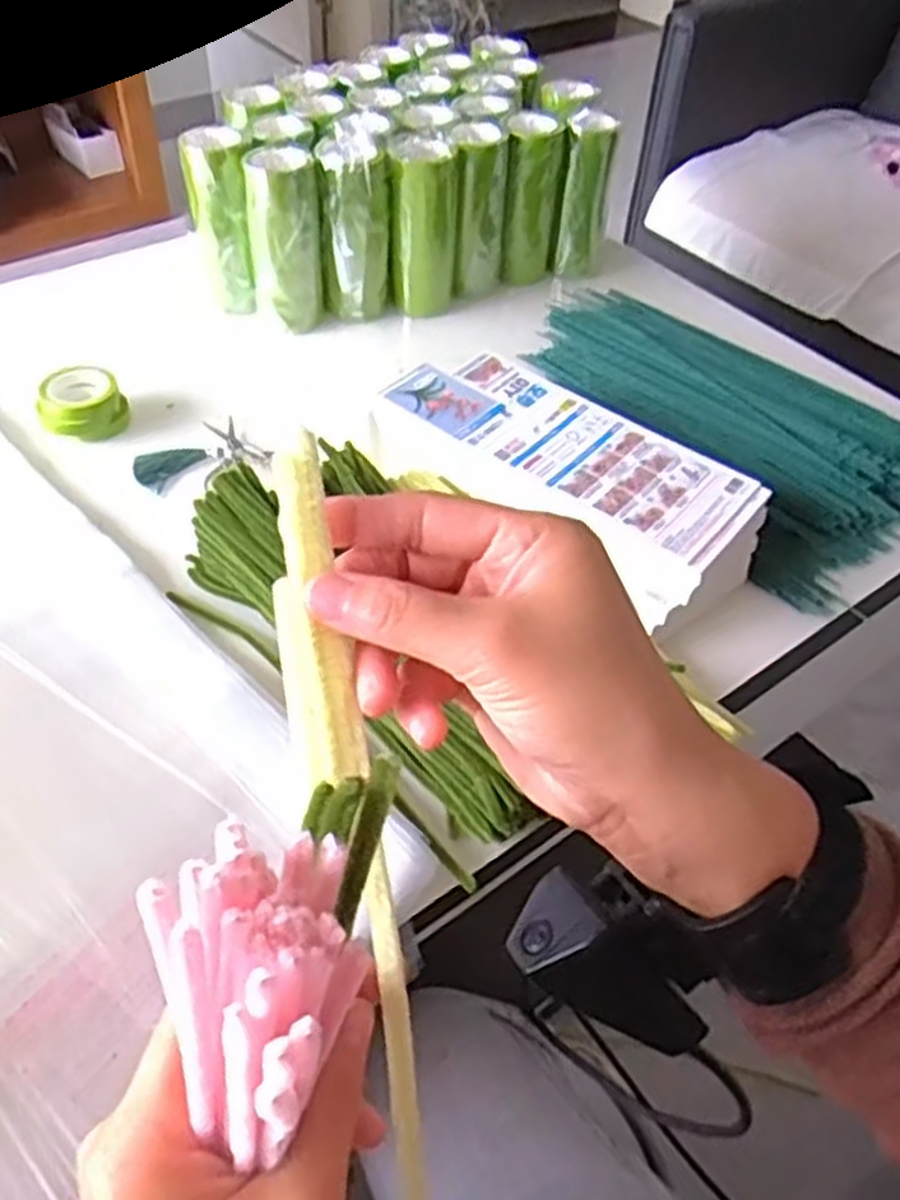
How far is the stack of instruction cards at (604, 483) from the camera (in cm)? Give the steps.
Edges: (377, 395), (746, 579)
Real size ~ 30.8 cm
Apparent size = sqrt((746 - 377)**2 + (579 - 395)**2) = 412 px
Focal length ~ 930 px
Depth = focal length * real size / apparent size = 930 * 30.8 / 412 = 69.5 cm
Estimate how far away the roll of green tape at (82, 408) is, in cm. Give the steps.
Edges: (35, 405), (129, 405)
Real size ~ 7.6 cm
Apparent size = 129 - 35 = 94 px
Depth = focal length * real size / apparent size = 930 * 7.6 / 94 = 75.2 cm
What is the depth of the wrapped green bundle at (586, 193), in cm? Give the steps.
Edges: (596, 108), (577, 277)
Real size ~ 17.2 cm
Apparent size = sqrt((596 - 577)**2 + (277 - 108)**2) = 170 px
Depth = focal length * real size / apparent size = 930 * 17.2 / 170 = 94.1 cm
